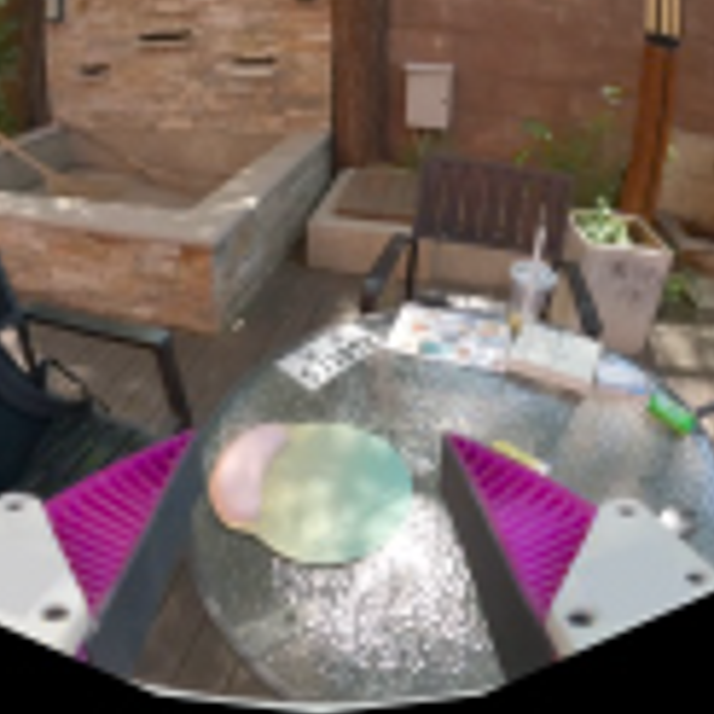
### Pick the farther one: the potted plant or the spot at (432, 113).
The spot at (432, 113).

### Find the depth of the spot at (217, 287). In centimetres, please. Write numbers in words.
One hundred ninety-seven centimetres.

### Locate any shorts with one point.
No shorts in this image.

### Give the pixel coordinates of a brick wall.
(484, 14)

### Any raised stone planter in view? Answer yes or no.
Yes.

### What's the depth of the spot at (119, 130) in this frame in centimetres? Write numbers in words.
Three hundred forty-eight centimetres.

